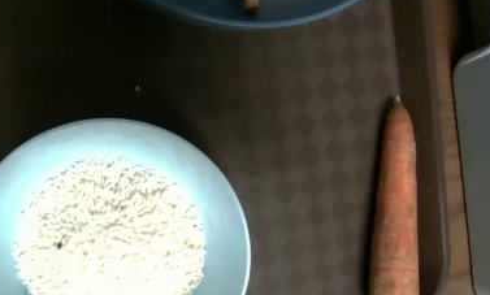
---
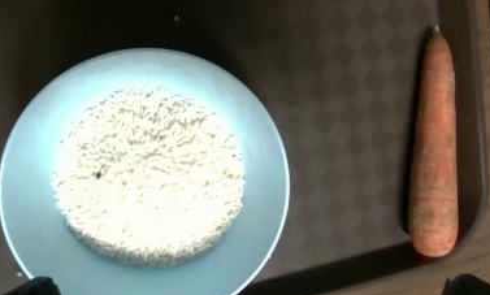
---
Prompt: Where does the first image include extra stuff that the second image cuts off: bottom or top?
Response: top

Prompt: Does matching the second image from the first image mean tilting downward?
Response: yes

